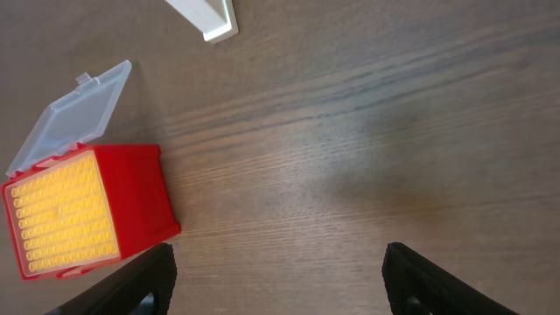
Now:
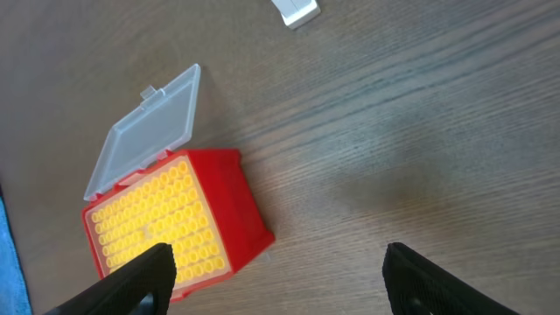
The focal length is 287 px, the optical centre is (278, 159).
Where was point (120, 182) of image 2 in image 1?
[37, 164]
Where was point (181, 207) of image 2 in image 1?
[87, 196]
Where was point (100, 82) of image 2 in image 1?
[42, 58]
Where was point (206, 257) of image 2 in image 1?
[103, 242]
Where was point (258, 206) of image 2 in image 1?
[170, 199]
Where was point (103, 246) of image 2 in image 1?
[19, 219]
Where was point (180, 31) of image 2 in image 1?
[119, 24]
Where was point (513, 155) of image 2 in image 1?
[369, 188]
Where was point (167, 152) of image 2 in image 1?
[78, 145]
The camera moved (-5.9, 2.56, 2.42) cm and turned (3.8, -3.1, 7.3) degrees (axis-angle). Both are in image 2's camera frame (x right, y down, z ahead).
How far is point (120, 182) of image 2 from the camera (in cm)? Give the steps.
Same point in image 1: (37, 164)
Lens distortion: small
Corrected for the turn = (37, 164) rotated by (-3.8, 3.1, -7.3) degrees = (64, 211)
Parallax in x = 64 - 120 = -56 px
Pixels from centre = 64 - 278 = -214 px
Depth = (focal length × move right - pixels from centre × move ahead) / parallax = (287 × (-5.9) - (-214) × 2.42) / (-56) = (-1693.3 - (-517.88)) / (-56) = -1175.42 / (-56) = 21.0 cm
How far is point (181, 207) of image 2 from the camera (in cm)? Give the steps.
Same point in image 1: (87, 196)
Lens distortion: small
Corrected for the turn = (87, 196) rotated by (-3.8, 3.1, -7.3) degrees = (113, 237)
Parallax in x = 113 - 181 = -68 px
Pixels from centre = 113 - 278 = -165 px
Depth = (focal length × move right - pixels from centre × move ahead) / parallax = (287 × (-5.9) - (-165) × 2.42) / (-68) = (-1693.3 - (-399.3)) / (-68) = -1294 / (-68) = 19.0 cm
